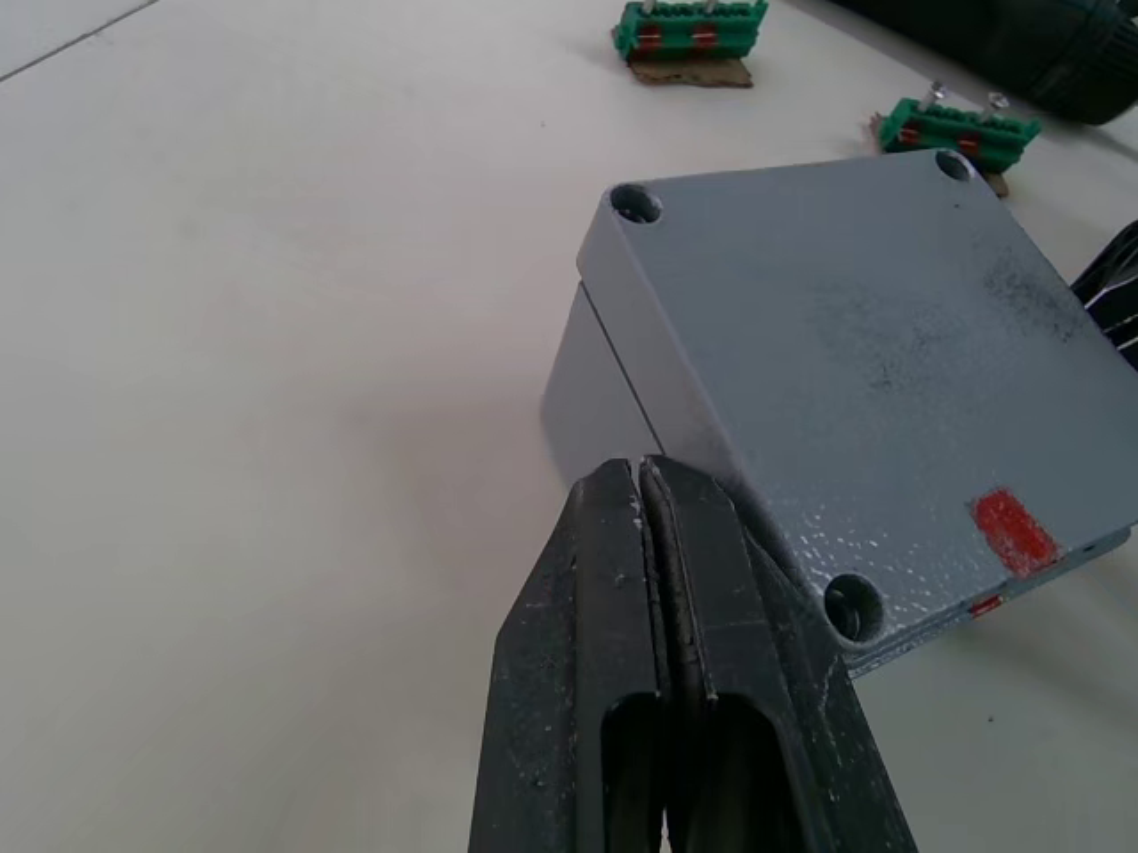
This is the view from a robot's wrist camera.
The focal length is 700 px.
Judging by eye, the lid @ column 836, row 354 is 10.1 cm from the camera.
The red sticker @ column 1017, row 528 measures 1.2 cm across.
The red sticker @ column 1017, row 528 lies at a distance from the lid @ column 836, row 354 of about 3.4 cm.
